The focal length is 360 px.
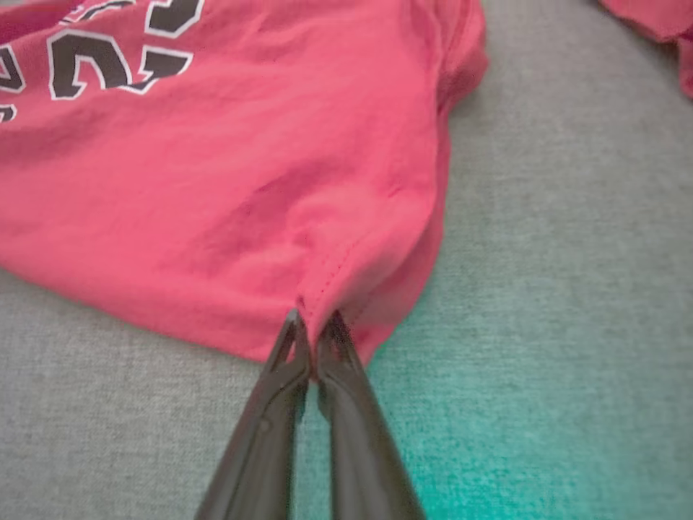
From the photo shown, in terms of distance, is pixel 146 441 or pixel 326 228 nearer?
pixel 146 441

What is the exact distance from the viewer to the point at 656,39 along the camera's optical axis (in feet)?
0.511

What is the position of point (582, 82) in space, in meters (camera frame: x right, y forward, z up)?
(0.093, 0.153, 0.070)

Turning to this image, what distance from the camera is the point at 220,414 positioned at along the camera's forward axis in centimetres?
9.4

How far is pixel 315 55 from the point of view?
0.167 metres

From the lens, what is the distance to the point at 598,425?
0.294ft

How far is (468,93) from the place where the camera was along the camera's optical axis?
0.502 feet

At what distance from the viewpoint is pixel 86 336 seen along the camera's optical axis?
10.8 cm

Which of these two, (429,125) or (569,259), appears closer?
(569,259)

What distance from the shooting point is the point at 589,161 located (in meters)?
0.132

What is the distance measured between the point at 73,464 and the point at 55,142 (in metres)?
0.138

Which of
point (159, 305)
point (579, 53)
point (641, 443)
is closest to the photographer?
point (641, 443)

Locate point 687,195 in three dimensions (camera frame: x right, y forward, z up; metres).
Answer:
(0.109, 0.122, 0.021)

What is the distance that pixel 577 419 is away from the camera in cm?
9.0

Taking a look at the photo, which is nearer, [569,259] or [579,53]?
[569,259]

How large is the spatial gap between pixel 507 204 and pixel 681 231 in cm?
5.1

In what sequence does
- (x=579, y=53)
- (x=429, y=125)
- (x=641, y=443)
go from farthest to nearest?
(x=579, y=53) → (x=429, y=125) → (x=641, y=443)

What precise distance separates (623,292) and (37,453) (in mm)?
178

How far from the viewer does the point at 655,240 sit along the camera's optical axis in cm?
11.5

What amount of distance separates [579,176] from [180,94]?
0.536ft

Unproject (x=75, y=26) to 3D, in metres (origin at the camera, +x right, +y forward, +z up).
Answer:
(-0.143, 0.179, 0.125)

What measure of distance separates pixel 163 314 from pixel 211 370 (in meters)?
0.027

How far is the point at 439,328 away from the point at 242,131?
0.361 ft
